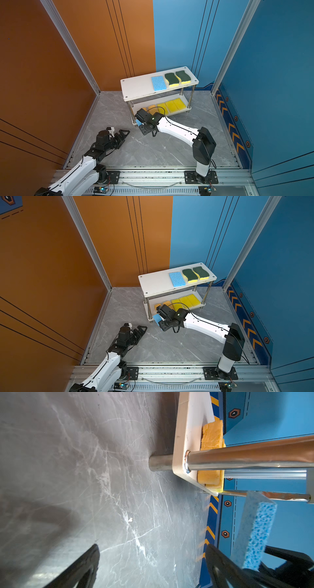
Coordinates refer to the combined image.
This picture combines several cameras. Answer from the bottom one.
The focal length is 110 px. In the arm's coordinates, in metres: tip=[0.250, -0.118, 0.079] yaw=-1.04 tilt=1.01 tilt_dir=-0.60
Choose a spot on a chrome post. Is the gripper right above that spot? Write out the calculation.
Chrome post: pixel (238, 459)
Where the gripper would land: (105, 530)
Gap right in the image: about 0.081 m
Gap up in the image: about 0.077 m
Image right, in the arm's axes = (cos(yaw), sin(yaw)) = (cos(-1.04), sin(-1.04)) = (0.506, -0.862)
Image up, in the arm's axes = (-sin(yaw), cos(yaw)) = (0.862, 0.506)
Move = gap right * image right + gap up * image up = 0.081 * (0.506, -0.862) + 0.077 * (0.862, 0.506) = (0.107, -0.031) m
Target = tip + move = (0.250, -0.118) + (0.107, -0.031) = (0.357, -0.149) m
Length of the move = sqrt(0.107^2 + (-0.031)^2) = 0.111 m
Lined up (within 0.02 m)? 0.111 >= 0.02, so no
